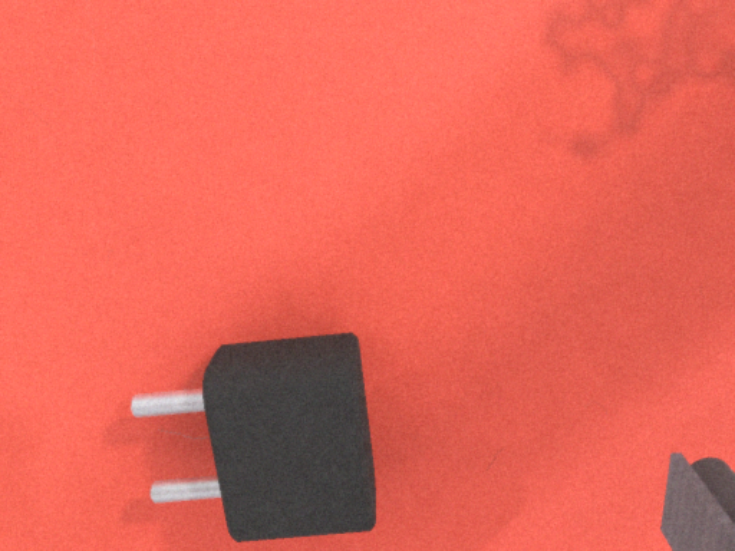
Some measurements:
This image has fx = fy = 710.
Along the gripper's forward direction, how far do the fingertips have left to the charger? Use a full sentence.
The gripper's remaining advance to be level with the charger is 1.6 cm.
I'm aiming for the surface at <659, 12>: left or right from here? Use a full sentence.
In this image, the surface at <659, 12> sits on the gripper's right.
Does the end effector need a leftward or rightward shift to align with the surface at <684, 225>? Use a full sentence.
Compared with the jaws, the surface at <684, 225> is off to the right.
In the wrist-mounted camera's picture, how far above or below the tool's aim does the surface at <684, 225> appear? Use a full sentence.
The up/down offset of the surface at <684, 225> from the tool axis, in the gripper's own frame, is 3.4 cm up.
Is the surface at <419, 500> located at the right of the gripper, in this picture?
Yes
